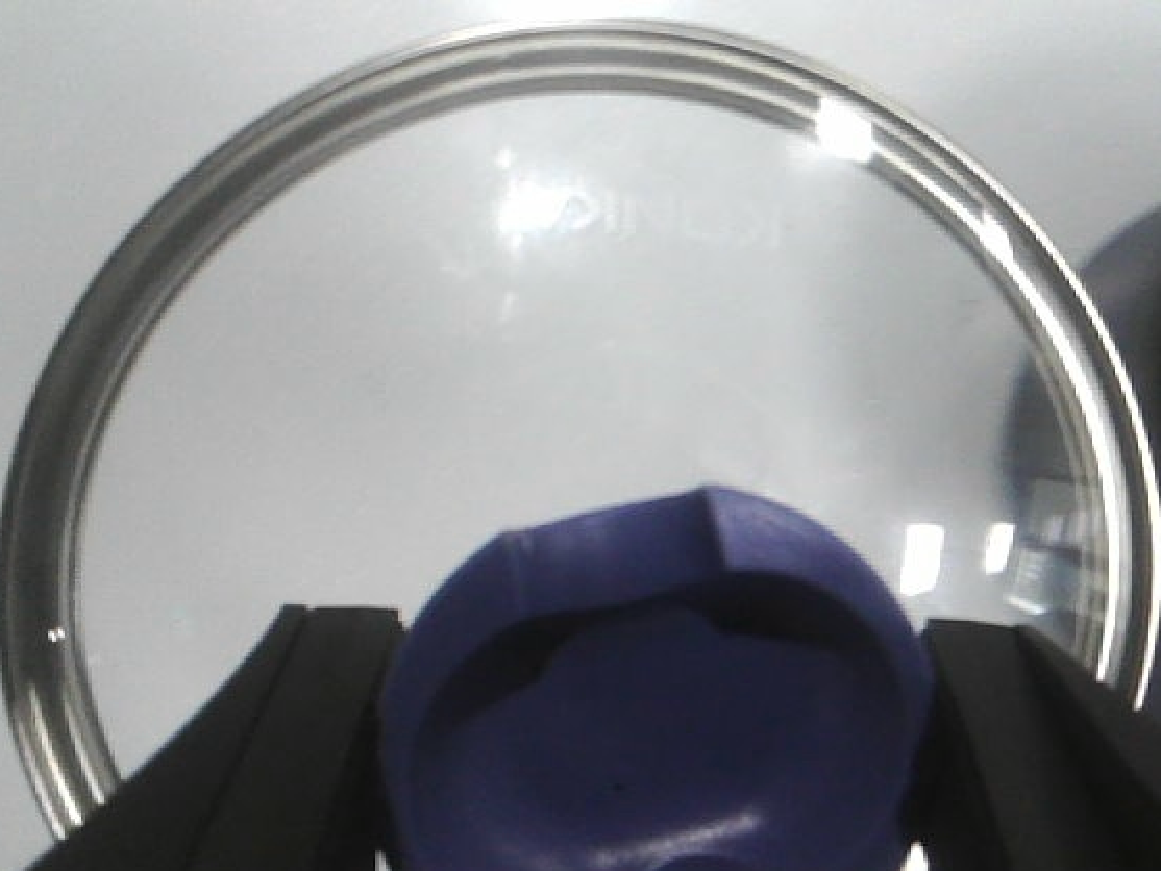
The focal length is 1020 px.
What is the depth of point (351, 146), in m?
0.158
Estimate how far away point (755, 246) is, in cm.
29.1
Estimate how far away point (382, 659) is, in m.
0.099
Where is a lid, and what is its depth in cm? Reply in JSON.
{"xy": [524, 276], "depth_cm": 28.9}
